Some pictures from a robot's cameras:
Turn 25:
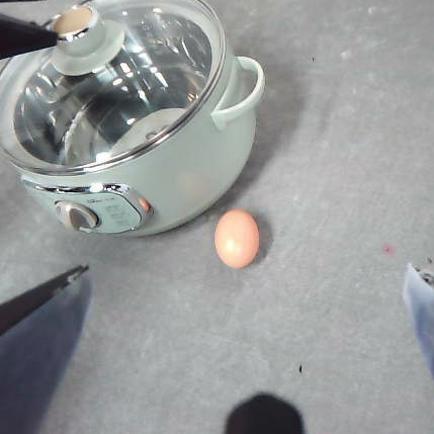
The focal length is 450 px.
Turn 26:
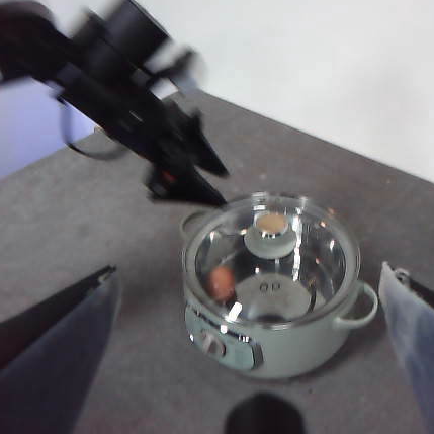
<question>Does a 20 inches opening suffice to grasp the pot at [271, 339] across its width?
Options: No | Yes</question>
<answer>Yes</answer>
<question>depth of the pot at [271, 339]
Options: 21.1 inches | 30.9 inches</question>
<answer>21.1 inches</answer>
